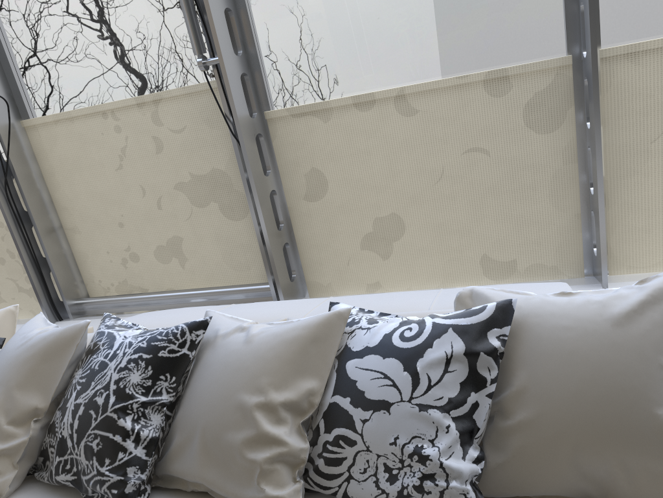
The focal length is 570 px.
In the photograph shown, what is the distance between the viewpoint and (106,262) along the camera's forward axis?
3.50m

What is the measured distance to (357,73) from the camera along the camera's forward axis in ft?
9.05

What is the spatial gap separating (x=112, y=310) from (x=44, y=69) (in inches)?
56.2

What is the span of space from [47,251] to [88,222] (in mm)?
290

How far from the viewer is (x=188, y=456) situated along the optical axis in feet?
5.02

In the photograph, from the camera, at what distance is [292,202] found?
3.03m

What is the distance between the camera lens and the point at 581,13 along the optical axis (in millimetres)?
2368

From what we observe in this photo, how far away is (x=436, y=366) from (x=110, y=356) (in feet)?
3.17

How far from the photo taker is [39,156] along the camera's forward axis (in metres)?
3.32

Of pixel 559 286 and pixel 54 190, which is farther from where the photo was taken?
pixel 54 190

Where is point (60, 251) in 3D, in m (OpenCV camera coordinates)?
(-1.65, 0.01, 3.49)

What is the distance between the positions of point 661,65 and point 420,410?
1.92 meters

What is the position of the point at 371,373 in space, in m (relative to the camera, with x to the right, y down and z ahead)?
(0.10, 0.31, 1.42)

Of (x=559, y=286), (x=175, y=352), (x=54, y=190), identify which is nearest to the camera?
(x=175, y=352)

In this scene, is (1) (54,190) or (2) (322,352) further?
(1) (54,190)

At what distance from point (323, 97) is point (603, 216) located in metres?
1.40

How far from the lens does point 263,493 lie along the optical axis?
1.37 metres

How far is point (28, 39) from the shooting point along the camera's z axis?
3137mm

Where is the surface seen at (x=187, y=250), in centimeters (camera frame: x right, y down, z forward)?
(-83, 1, 332)

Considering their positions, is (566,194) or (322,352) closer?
(322,352)

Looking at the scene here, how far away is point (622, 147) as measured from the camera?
8.28 feet

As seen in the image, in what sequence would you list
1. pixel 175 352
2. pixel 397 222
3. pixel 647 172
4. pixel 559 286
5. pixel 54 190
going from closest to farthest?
pixel 175 352 < pixel 559 286 < pixel 647 172 < pixel 397 222 < pixel 54 190

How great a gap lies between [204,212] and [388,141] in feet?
3.65
